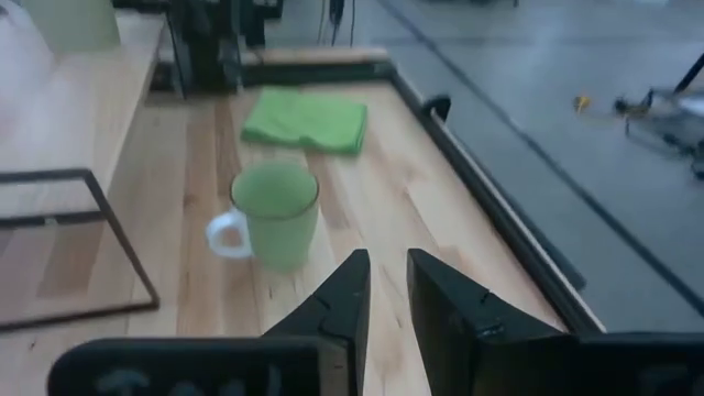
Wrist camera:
Is the green cloth at <299, 120> at a smaller or larger distance from the camera than the green mug? Say closer or farther.
=> farther
Compared to the green cloth at <299, 120>, which way vertically is the green mug in the image, down or up?
=> down
Check this for me: is the green mug narrower than 49mm?
=> no
